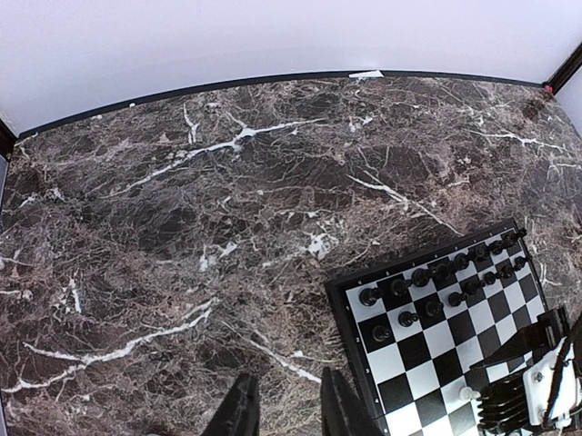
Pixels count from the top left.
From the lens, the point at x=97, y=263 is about 11.4 in away.
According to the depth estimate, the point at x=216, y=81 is 16.4 in from the camera.
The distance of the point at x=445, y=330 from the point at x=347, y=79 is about 14.2 in.
